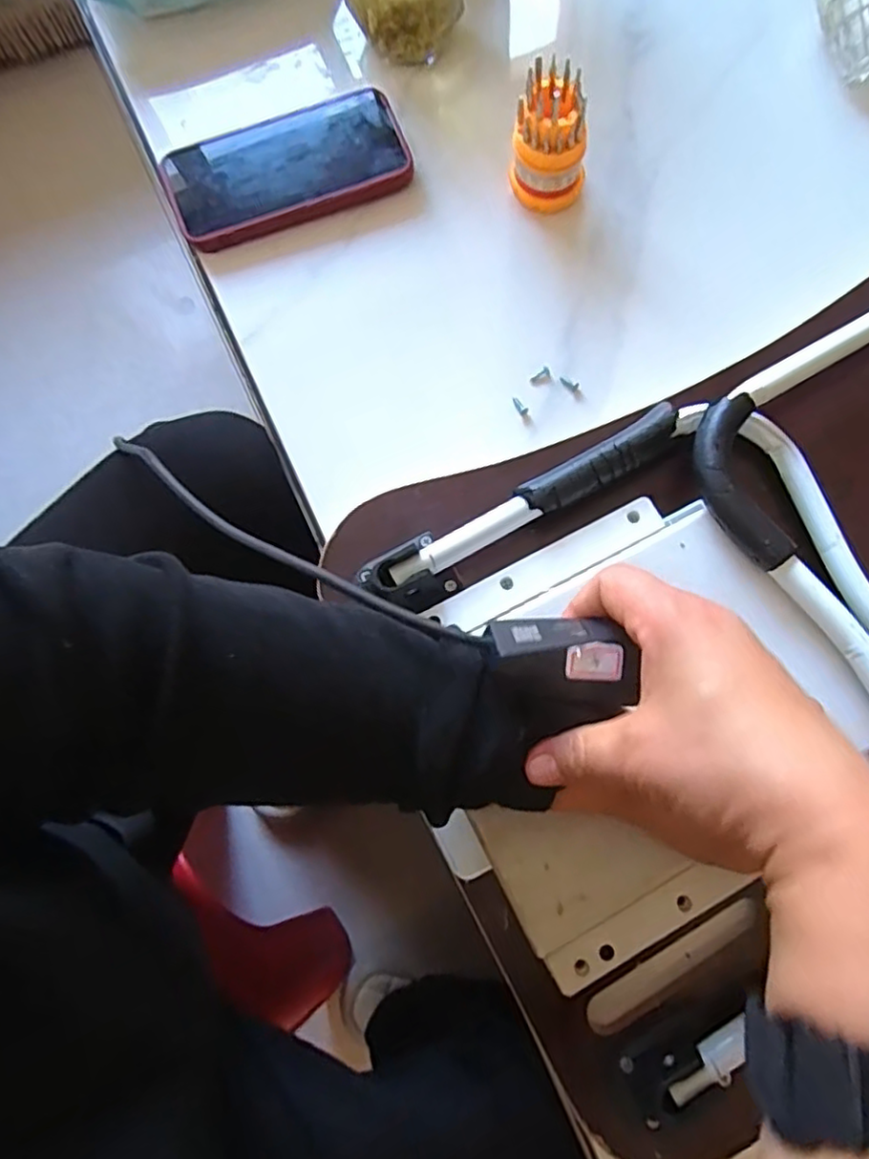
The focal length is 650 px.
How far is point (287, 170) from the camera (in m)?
0.439
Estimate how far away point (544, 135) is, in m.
0.403
